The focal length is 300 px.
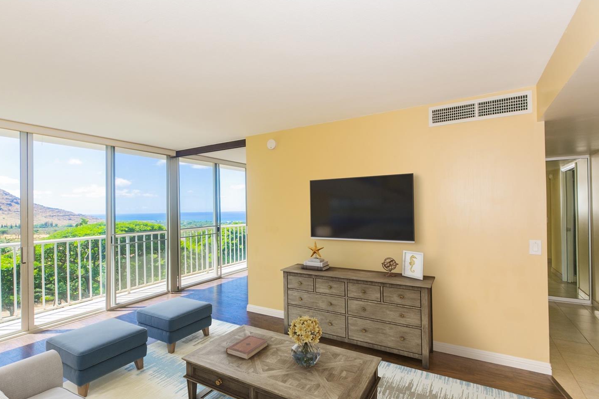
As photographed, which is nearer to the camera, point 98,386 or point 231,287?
point 98,386

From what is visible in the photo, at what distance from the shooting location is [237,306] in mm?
4473

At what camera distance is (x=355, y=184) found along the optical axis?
11.5ft

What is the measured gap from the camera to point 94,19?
163 cm

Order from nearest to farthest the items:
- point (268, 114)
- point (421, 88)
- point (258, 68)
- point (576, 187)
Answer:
point (258, 68) < point (421, 88) < point (268, 114) < point (576, 187)

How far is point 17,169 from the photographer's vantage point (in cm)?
349

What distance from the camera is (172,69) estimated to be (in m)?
2.26

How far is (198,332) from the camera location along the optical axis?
352 centimetres

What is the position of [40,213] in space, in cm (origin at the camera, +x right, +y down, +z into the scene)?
(-335, 18, 373)

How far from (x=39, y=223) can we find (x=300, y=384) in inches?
156

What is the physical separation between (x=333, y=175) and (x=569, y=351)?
2975 mm

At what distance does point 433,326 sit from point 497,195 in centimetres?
145

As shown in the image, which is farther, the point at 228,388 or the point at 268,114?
the point at 268,114

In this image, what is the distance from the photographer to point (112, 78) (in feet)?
7.77

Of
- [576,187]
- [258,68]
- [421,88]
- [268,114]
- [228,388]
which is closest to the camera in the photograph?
[228,388]

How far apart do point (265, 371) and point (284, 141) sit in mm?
2880

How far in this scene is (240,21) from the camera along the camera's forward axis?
1.72 m

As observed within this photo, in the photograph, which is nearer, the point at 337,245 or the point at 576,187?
the point at 337,245

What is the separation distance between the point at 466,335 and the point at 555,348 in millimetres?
986

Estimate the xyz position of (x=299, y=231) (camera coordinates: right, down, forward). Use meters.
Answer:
(0.00, 0.43, 3.97)

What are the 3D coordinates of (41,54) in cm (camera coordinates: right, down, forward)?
(-173, -97, 195)

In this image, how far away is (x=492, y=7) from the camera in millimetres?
1685

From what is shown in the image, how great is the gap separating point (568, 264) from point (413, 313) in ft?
14.5
